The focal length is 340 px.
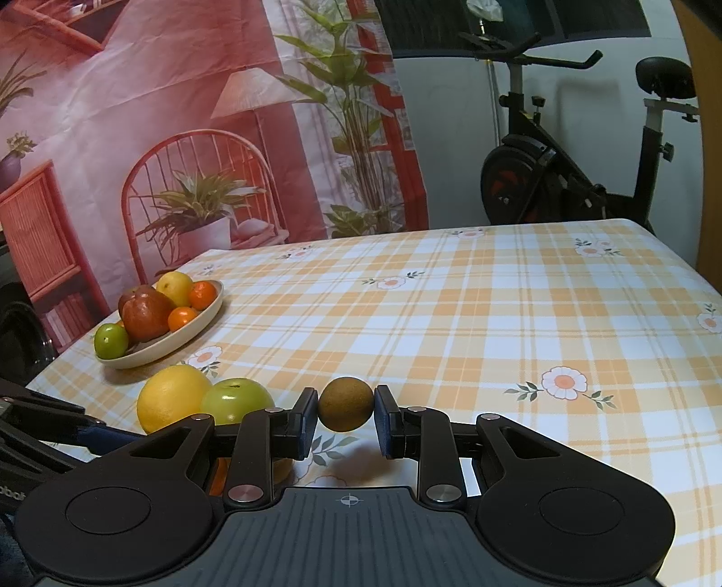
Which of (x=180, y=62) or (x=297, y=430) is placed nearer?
(x=297, y=430)

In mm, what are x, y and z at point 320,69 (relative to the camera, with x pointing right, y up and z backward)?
(-74, 714, -785)

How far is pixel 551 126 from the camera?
1.112 meters

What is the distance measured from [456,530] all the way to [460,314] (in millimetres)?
245

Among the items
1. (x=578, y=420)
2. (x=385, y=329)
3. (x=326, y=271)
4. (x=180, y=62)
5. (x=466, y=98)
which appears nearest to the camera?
(x=578, y=420)

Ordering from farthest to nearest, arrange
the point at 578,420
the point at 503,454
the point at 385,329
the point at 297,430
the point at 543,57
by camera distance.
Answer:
the point at 543,57
the point at 385,329
the point at 578,420
the point at 297,430
the point at 503,454

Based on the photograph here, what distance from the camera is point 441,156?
1.427 metres

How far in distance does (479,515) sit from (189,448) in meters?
0.066

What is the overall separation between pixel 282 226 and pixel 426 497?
923 millimetres

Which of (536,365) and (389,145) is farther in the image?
(389,145)

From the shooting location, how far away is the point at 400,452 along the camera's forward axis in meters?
0.100

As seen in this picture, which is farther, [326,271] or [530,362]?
[326,271]

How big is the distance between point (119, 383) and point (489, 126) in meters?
1.757

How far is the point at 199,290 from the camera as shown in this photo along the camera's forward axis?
0.413m

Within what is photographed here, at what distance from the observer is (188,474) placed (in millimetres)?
60

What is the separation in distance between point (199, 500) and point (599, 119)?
5.014 ft

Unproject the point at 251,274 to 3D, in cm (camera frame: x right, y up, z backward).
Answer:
(-14.9, 6.5, -51.5)

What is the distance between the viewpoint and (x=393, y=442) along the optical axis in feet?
0.327

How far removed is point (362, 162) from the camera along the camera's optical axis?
0.954 meters

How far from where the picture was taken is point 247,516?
4.9cm

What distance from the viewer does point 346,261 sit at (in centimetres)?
45.7

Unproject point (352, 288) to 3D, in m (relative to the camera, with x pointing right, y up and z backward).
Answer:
(0.008, 0.030, -0.374)

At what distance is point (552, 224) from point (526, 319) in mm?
265
